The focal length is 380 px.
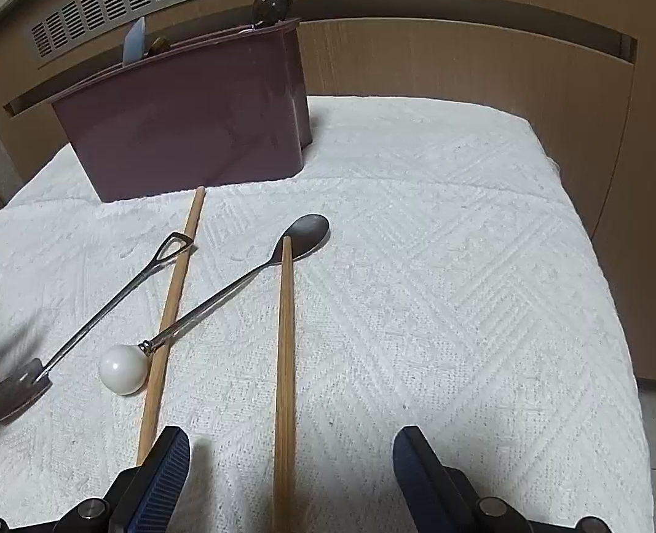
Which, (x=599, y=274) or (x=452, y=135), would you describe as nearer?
(x=599, y=274)

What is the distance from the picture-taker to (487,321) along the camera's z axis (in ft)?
0.495

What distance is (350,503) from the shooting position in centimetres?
10.3

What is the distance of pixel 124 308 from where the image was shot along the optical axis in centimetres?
17.9

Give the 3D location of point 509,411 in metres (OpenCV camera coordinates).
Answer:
(0.068, 0.050, 0.120)

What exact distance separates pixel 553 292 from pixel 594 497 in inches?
3.77

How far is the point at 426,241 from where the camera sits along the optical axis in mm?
191

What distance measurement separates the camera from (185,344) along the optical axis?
0.157 m

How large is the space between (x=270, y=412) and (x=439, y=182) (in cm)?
17.5

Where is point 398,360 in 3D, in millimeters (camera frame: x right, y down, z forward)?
(28, 36, 142)

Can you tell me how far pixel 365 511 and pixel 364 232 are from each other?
138 millimetres

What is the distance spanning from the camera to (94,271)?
208mm

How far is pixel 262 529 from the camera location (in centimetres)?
9.8

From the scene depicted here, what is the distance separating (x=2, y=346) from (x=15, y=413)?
6.4 centimetres

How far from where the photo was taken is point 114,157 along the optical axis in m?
0.245

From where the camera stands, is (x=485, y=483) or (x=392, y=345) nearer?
(x=485, y=483)

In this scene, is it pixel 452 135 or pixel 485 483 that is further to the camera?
pixel 452 135
